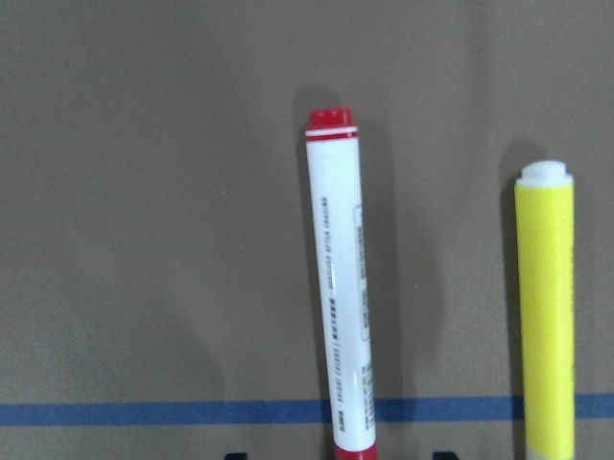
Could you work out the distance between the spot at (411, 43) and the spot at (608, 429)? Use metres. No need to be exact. That's roughly 0.15 m.
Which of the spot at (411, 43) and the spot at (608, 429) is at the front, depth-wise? The closer one is the spot at (411, 43).
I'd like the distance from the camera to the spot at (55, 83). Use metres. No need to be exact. Around 0.14 m.
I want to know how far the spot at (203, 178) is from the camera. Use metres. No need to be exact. 0.15 m or so.
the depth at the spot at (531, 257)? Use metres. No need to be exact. Approximately 0.14 m.
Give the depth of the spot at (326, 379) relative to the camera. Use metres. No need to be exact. 0.16 m or so.
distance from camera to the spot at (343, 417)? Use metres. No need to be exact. Approximately 0.15 m.
